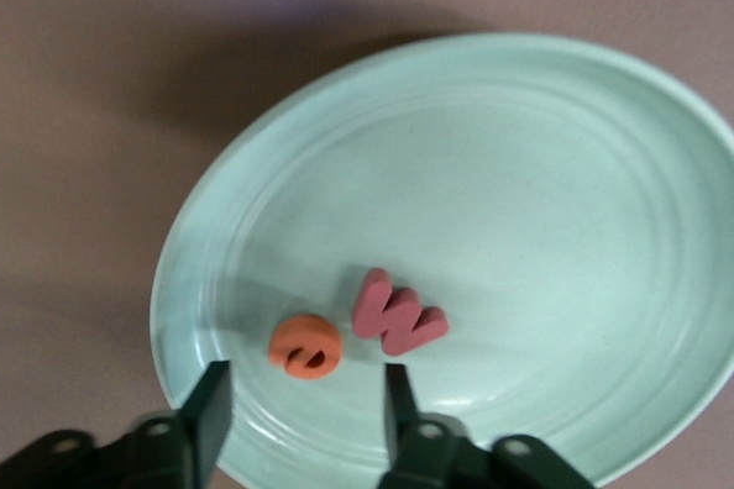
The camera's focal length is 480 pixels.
**Question:** Is it a move to the right to line the TCP up with the green plate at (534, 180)? (yes/no)
**Answer:** Yes.

**Question:** Up or down, and how much, to bring the fingers in line with the green plate in the wrist camera picture?
**Answer:** Up by 71 millimetres.

